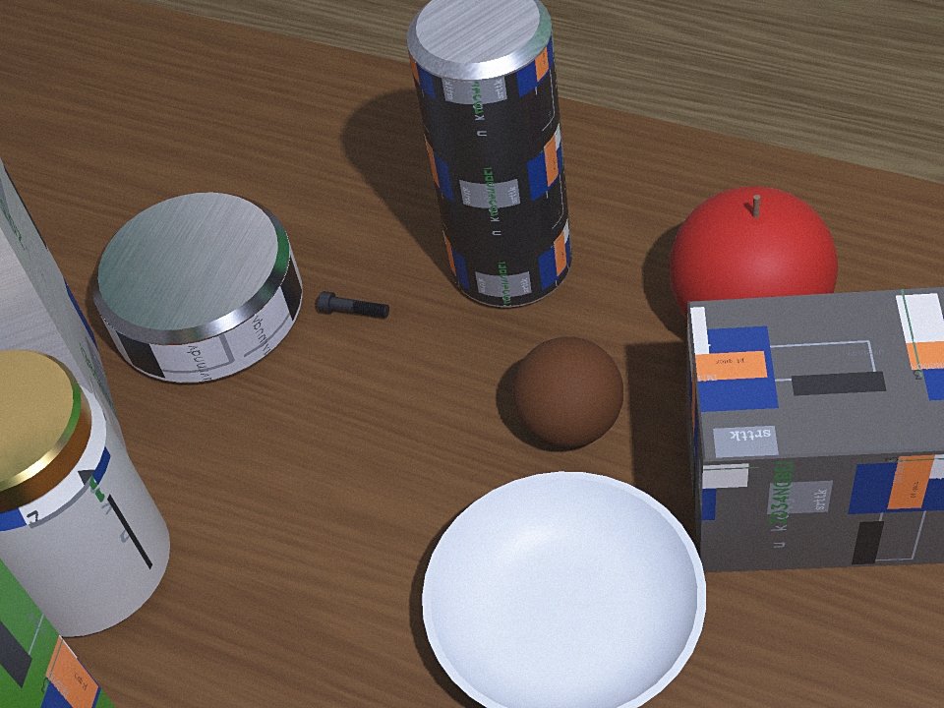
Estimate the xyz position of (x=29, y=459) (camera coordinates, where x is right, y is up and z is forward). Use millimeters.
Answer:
(-141, -34, 444)

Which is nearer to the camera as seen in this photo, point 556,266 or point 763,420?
point 763,420

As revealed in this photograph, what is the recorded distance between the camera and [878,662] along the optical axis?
47.6cm

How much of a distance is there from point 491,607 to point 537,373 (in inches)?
3.46

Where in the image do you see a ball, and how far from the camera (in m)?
(567, 391), 0.513 m

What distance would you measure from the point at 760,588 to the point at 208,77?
0.39 m

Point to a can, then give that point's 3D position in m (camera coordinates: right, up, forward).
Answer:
(494, 145), at (0.008, 0.077, 0.513)

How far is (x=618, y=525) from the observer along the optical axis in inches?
20.04

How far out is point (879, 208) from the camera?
23.70 inches

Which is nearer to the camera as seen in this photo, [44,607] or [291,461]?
[44,607]

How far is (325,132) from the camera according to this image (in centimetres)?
67.3

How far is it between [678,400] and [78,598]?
24.0cm

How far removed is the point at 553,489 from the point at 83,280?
252 millimetres

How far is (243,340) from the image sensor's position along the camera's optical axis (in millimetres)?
570

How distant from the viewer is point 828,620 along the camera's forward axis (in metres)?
0.49

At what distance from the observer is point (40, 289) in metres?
0.50

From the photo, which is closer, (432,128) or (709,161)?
(432,128)

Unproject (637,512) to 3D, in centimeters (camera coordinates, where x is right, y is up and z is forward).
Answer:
(6.0, -5.8, 50.4)

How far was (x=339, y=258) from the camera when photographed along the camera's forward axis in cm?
62.1
